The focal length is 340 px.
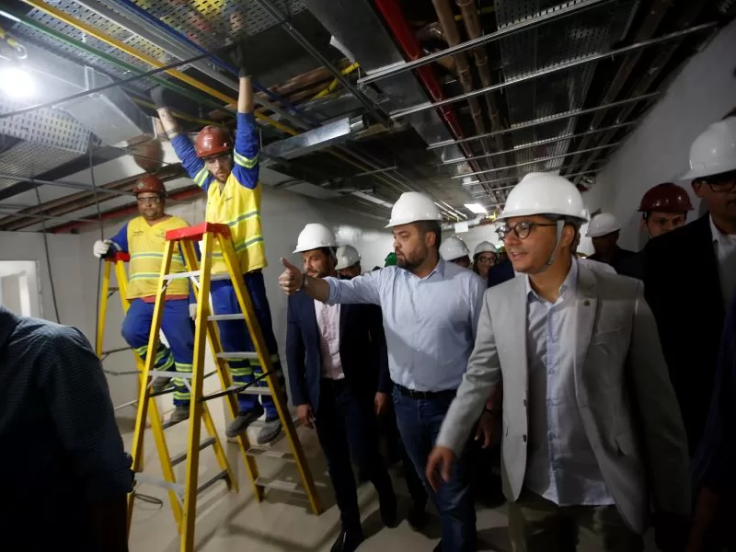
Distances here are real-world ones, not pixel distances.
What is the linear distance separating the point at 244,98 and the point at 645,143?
3.59 meters

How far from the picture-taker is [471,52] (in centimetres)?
230

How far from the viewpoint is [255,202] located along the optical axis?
2.25m

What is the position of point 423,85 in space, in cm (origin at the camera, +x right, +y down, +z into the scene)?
(40, -140, 255)

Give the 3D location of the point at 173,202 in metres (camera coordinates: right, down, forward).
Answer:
(-2.26, -0.85, 3.91)

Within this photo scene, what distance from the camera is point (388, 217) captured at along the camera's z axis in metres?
8.19

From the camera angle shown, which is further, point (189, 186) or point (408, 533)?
point (189, 186)

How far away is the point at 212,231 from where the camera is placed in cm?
203

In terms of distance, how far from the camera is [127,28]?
157 centimetres

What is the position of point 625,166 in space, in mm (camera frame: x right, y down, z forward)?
(2880, -1239, 4000)

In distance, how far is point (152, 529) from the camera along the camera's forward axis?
102 inches

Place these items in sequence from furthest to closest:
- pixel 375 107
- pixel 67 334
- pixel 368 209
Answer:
1. pixel 368 209
2. pixel 375 107
3. pixel 67 334

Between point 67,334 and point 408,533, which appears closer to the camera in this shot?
point 67,334

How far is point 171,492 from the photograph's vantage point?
2.42 meters

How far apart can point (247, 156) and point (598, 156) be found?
483cm

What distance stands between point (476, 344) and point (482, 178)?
450 cm

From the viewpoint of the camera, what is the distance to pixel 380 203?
6072 millimetres

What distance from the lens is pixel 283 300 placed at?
4330 millimetres

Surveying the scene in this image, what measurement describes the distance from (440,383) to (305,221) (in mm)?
3480

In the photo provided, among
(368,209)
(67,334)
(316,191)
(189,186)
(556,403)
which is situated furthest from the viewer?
(368,209)

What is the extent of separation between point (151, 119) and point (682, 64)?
371cm

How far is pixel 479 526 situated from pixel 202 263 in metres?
2.50

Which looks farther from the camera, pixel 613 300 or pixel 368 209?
pixel 368 209
